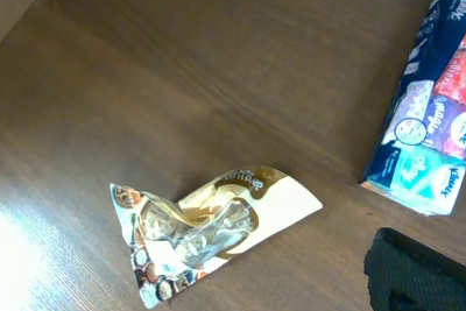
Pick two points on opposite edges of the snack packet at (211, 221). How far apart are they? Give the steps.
Physical size ≈ 19.9 cm
Edge pixels: (129, 246), (310, 193)
Size in the image = √((310 − 129)² + (246 − 193)²) = 189 px
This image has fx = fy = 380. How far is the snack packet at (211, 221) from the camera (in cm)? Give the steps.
Depth = focal length × physical size / size in the image = 380 × 19.9 / 189 = 40.0 cm
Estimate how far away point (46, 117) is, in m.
0.53
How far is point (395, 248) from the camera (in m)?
0.09
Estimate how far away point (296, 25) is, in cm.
48.2
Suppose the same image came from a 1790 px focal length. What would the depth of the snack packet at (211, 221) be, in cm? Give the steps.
Depth = focal length × physical size / size in the image = 1790 × 19.9 / 189 = 188.5 cm
